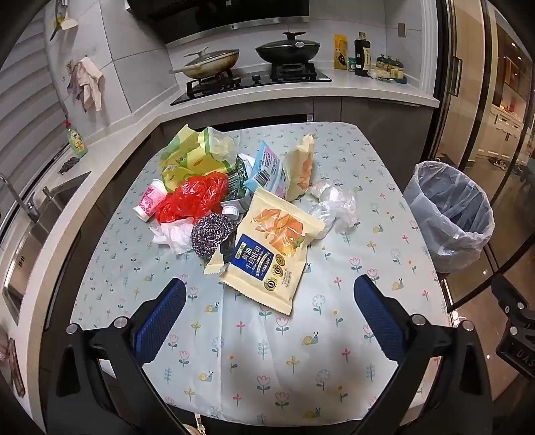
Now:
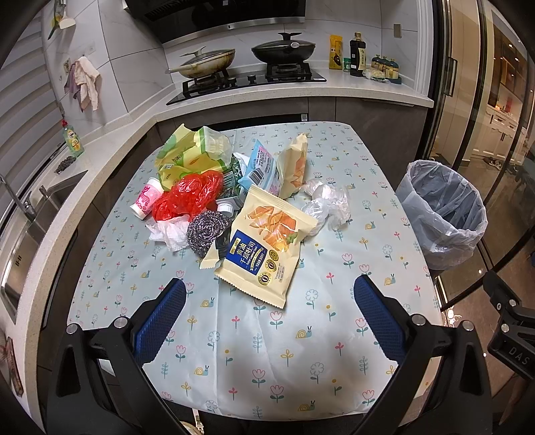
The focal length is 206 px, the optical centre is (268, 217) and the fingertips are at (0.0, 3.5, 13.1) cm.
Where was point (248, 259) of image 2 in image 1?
[254, 264]
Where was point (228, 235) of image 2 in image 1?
[234, 239]
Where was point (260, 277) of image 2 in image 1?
[266, 283]
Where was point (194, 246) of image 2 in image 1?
[199, 249]
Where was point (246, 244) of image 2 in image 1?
[252, 249]
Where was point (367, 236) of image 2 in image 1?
[375, 239]
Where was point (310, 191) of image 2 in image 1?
[317, 193]
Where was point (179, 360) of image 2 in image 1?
[183, 366]
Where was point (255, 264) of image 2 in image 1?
[261, 269]
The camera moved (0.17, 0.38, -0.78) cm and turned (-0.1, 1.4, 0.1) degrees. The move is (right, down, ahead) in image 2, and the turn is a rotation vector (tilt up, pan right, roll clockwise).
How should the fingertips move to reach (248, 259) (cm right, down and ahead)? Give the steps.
Same point in image 1: (254, 264)
Lens distortion: small
With the camera's turn undone = (254, 264) rotated by (0.1, -1.4, -0.1) degrees = (249, 264)
Parallax in y = 264 - 259 = 5 px, too small to triangulate
Depth by eye ≈ 23.8 cm
Right of the camera = (x - centre x) · depth / focal length = (248 - 268) · 23.8 / 206 = -2.3 cm
Down from the camera = (y - centre y) · depth / focal length = (259 - 217) · 23.8 / 206 = 4.9 cm
Offset = (right, down, depth) - fingertips = (-2.3, 4.9, 23.8) - (0.0, 3.5, 13.1) = (-2.3, 1.4, 10.7) cm
Between the fingers? no
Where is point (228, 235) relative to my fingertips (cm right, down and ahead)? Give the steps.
Same point in image 1: (234, 239)
Lens distortion: small
With the camera's turn undone = (234, 239) rotated by (0.1, -1.4, -0.1) degrees = (229, 239)
Parallax in y = 239 - 235 = 4 px, too small to triangulate
Depth by eye ≈ 24.3 cm
Right of the camera = (x - centre x) · depth / focal length = (228 - 268) · 24.3 / 206 = -4.7 cm
Down from the camera = (y - centre y) · depth / focal length = (235 - 217) · 24.3 / 206 = 2.1 cm
Offset = (right, down, depth) - fingertips = (-4.7, 2.1, 24.3) - (0.0, 3.5, 13.1) = (-4.7, -1.4, 11.2) cm
Between the fingers? no
